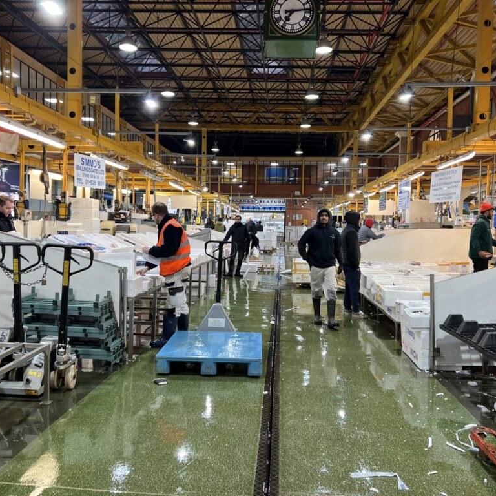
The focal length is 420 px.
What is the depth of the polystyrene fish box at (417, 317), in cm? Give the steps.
Opposite edges: (401, 318), (429, 318)
Real span ≈ 30.2 cm
Span in pixels = 429 − 401 = 28 px
Depth = focal length × real span / span in pixels = 420 × 30.2 / 28 = 453.0 cm
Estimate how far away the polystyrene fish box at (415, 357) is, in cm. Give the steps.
Opposite edges: (402, 341), (428, 370)
Real span ≈ 41.0 cm
Span in pixels = √((428 − 402)² + (370 − 341)²) = 39 px
Depth = focal length × real span / span in pixels = 420 × 41.0 / 39 = 441.5 cm
